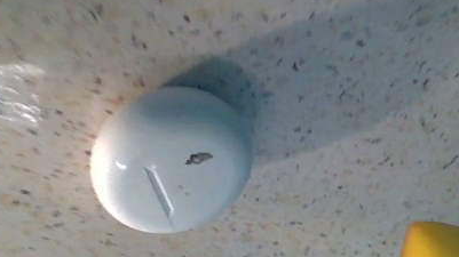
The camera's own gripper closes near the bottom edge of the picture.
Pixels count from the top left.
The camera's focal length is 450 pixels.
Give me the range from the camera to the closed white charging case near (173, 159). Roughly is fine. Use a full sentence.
The distance between the lens and the closed white charging case near (173, 159) is 5 inches.
